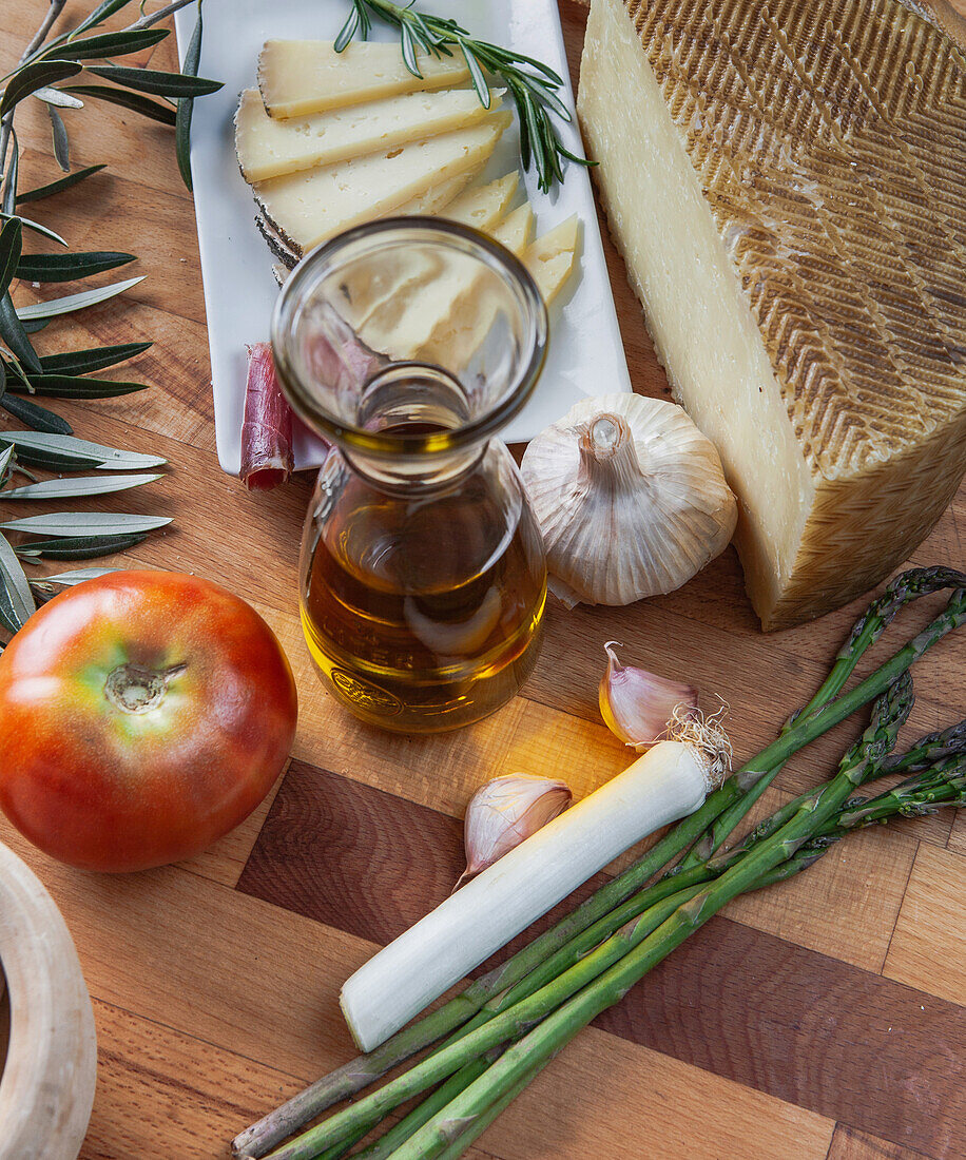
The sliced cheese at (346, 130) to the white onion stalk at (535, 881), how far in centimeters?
That's roughly 24.2 centimetres.
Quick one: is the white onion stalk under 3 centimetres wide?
yes
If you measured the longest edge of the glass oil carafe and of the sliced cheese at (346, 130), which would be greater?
I'd go with the glass oil carafe.
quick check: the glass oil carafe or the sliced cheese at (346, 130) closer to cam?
The glass oil carafe.
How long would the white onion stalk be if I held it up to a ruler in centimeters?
13.0 centimetres or so.
